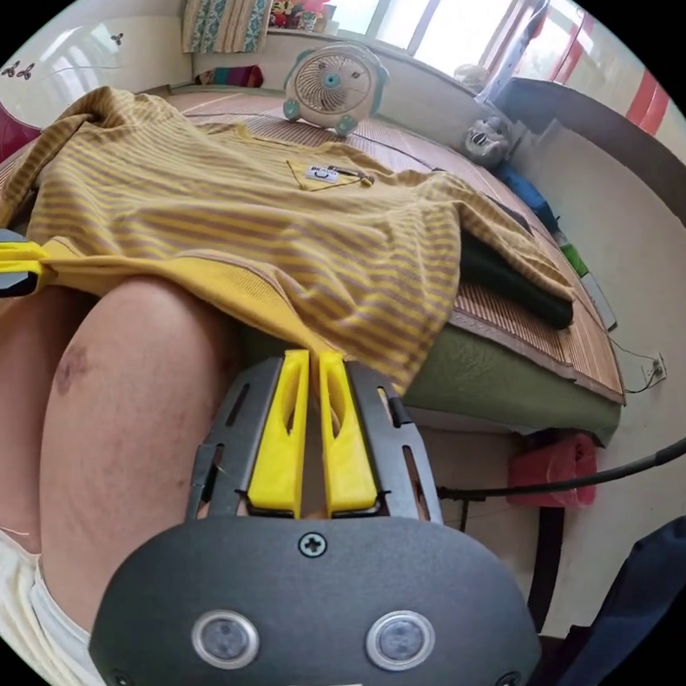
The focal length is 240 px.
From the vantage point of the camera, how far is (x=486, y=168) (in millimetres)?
1290

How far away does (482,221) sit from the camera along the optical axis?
1.112ft

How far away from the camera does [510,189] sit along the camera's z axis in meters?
1.189

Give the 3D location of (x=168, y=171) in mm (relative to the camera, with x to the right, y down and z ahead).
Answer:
(-312, -327, 313)

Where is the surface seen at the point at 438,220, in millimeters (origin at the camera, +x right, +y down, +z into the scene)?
(144, -184, 329)

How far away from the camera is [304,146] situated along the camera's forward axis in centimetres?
50.8

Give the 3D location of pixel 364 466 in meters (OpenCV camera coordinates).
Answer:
(0.007, 0.037, 0.067)

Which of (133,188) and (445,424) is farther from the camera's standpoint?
(445,424)

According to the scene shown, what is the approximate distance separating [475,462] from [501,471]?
0.189 m

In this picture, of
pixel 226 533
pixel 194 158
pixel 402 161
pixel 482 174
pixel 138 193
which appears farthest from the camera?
pixel 482 174

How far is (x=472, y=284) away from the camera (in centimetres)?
38.8

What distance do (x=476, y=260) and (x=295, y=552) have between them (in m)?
0.413

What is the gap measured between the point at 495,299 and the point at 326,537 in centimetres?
46.0

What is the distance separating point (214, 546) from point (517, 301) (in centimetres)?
52.9

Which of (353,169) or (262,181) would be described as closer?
(262,181)

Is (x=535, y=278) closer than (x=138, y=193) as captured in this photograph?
No

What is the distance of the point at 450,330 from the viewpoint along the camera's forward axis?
1.052ft

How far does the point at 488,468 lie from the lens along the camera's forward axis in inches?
33.72

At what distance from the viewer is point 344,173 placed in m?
0.456

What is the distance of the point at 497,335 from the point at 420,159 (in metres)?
0.787

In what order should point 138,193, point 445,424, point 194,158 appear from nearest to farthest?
point 138,193, point 194,158, point 445,424

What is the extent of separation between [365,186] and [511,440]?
120.7 centimetres

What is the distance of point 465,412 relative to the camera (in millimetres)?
390
